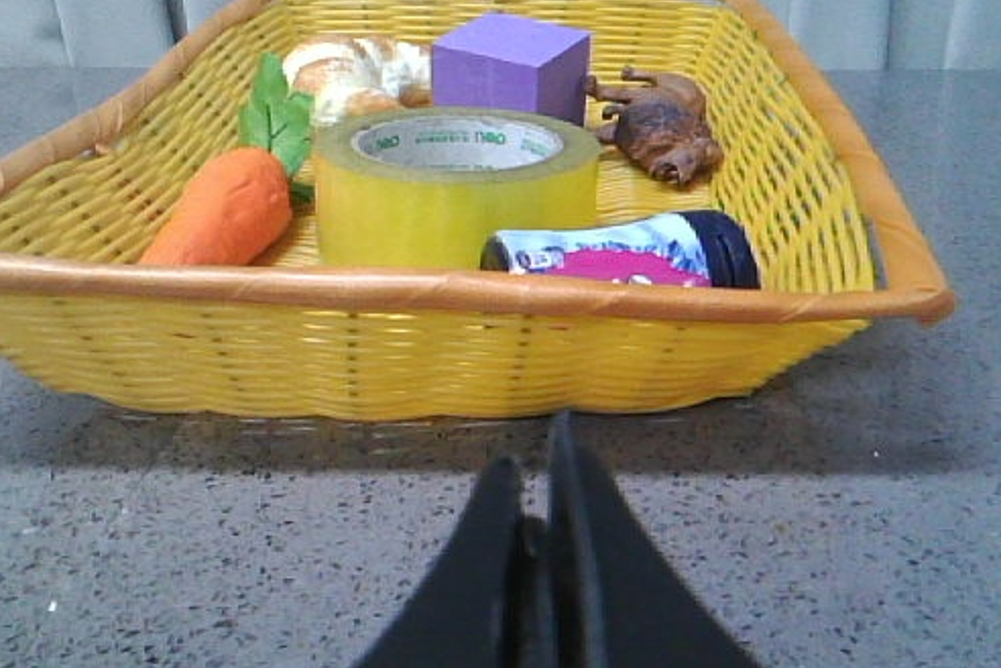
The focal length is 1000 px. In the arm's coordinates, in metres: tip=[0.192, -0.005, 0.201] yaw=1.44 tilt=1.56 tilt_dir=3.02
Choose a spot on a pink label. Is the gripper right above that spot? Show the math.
Pink label: at (625, 261)
Spot straight below the gripper: below the image
Offset right in the image ≈ 0.023 m
Offset up in the image ≈ 0.179 m
Image right, in the arm's axes = (cos(yaw), sin(yaw)) = (cos(1.44), sin(1.44)) = (0.130, 0.991)
Image up, in the arm's axes = (-sin(yaw), cos(yaw)) = (-0.991, 0.130)
Move = offset right × image right + offset up × image up = 0.023 × (0.130, 0.991) + 0.179 × (-0.991, 0.130) = (-0.174, 0.046) m
New position = tip + move = (0.192, -0.005) + (-0.174, 0.046) = (0.018, 0.041) m
Length of the move = √((-0.174)² + 0.046²) = 0.180 m
Lined up (within 0.02 m)? 0.180 ≥ 0.02, so no
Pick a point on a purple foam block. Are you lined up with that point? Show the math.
Purple foam block: at (509, 66)
Spot straight below the gripper: below the image
Offset right in the image ≈ -0.015 m
Offset up in the image ≈ 0.368 m
Image right, in the arm's axes = (cos(yaw), sin(yaw)) = (cos(1.44), sin(1.44)) = (0.130, 0.991)
Image up, in the arm's axes = (-sin(yaw), cos(yaw)) = (-0.991, 0.130)
Move = offset right × image right + offset up × image up = -0.015 × (0.130, 0.991) + 0.368 × (-0.991, 0.130) = (-0.367, 0.033) m
New position = tip + move = (0.192, -0.005) + (-0.367, 0.033) = (-0.175, 0.028) m
Length of the move = √((-0.367)² + 0.033²) = 0.368 m
Lined up (within 0.02 m)? 0.368 ≥ 0.02, so no
